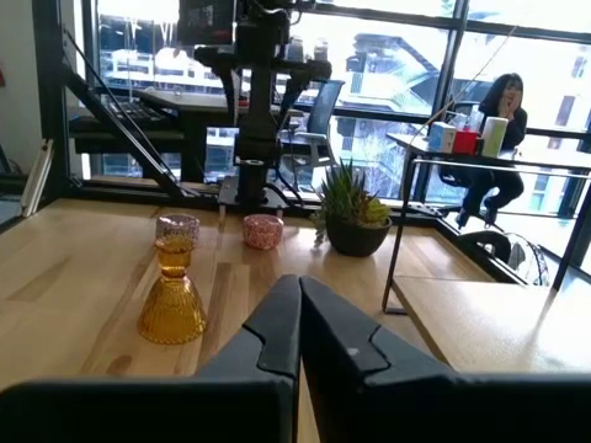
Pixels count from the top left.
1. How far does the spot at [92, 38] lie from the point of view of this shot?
Depth: 310.7 centimetres.
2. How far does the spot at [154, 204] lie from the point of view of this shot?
Depth: 74.8 centimetres.
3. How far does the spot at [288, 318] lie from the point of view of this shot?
Depth: 7.8 centimetres.
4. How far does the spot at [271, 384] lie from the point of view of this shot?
Depth: 3.6 centimetres.
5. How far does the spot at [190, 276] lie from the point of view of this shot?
Depth: 50.5 centimetres.
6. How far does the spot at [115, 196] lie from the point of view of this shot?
Depth: 74.0 centimetres.
